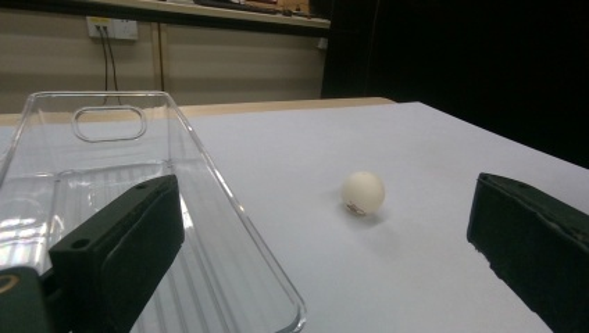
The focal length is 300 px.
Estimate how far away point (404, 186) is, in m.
0.34
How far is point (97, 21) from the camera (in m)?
1.15
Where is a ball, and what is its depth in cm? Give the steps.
Pixel: (361, 192)
Opposite edges: (362, 171), (362, 215)
Size in the image = 215 - 171 = 44 px
Real size ~ 3.9 cm
Distance = focal length * real size / size in the image = 300 * 3.9 / 44 = 26.6 cm
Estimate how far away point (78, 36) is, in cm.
116.1
